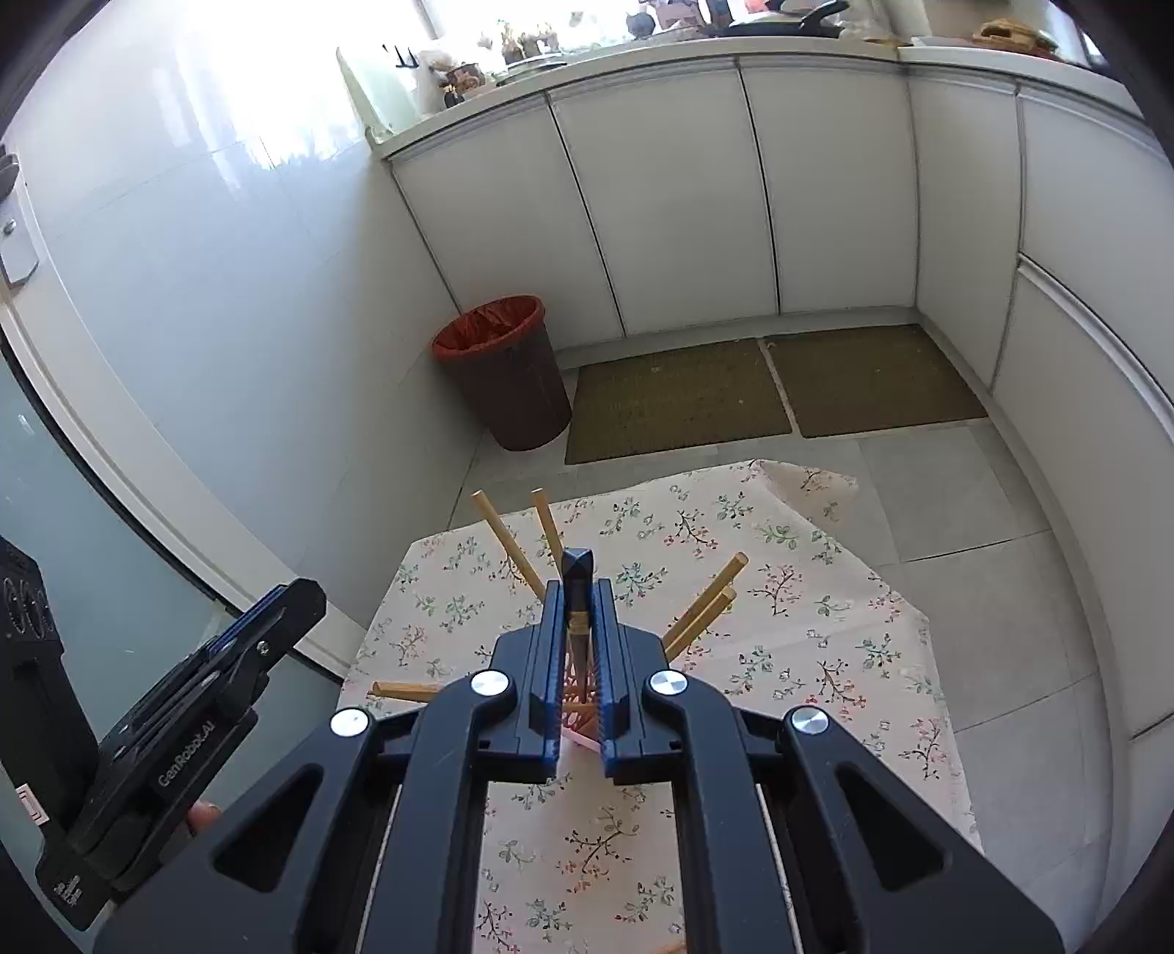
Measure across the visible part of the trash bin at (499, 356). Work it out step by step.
Real size ≈ 21.9 cm
Edges: (459, 388), (556, 363)
Size in pixels = √((556 - 459)² + (388 - 363)²) = 100 px
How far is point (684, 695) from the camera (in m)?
0.070
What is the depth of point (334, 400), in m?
0.682
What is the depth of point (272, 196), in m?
0.506
